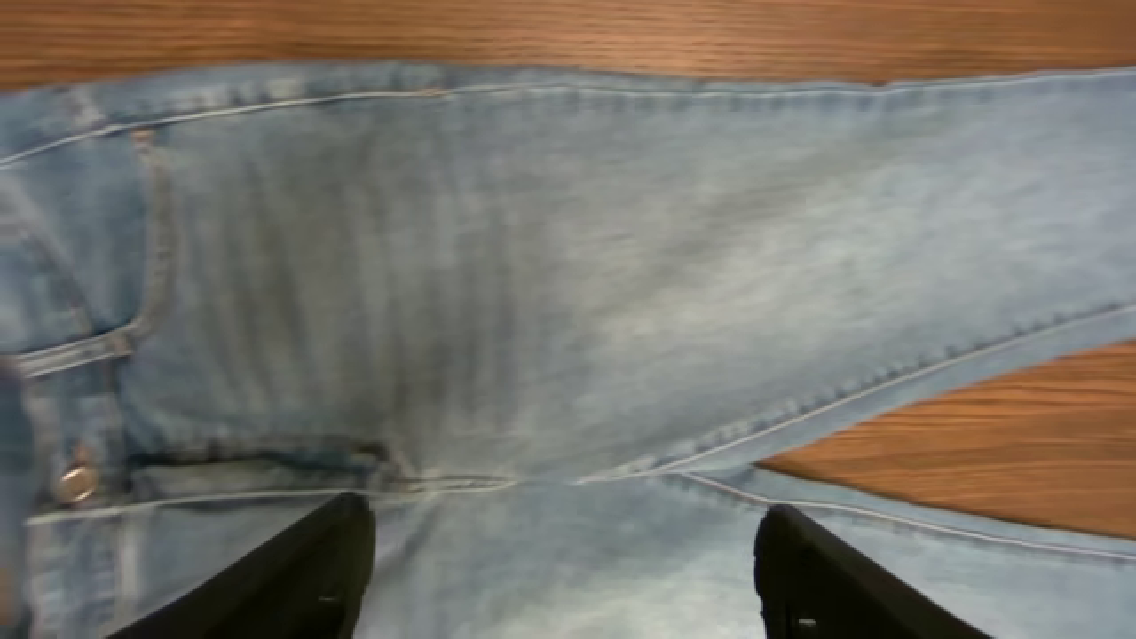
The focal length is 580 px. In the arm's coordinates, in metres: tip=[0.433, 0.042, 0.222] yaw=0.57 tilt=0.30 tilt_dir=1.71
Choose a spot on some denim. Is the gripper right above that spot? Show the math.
Denim: at (490, 295)
Where the gripper would land: (514, 306)
Gap right in the image ≈ -0.013 m
Gap up in the image ≈ 0.006 m
Image right, in the arm's axes = (cos(yaw), sin(yaw)) = (cos(0.57), sin(0.57)) = (0.842, 0.540)
Image up, in the arm's axes = (-sin(yaw), cos(yaw)) = (-0.540, 0.842)
Move = gap right × image right + gap up × image up = -0.013 × (0.842, 0.540) + 0.006 × (-0.540, 0.842) = (-0.014, -0.002) m
New position = tip + move = (0.433, 0.042) + (-0.014, -0.002) = (0.419, 0.040) m
Distance to move = √((-0.014)² + (-0.002)²) = 0.014 m
Lined up (within 0.02 m)? 0.014 < 0.02, so yes
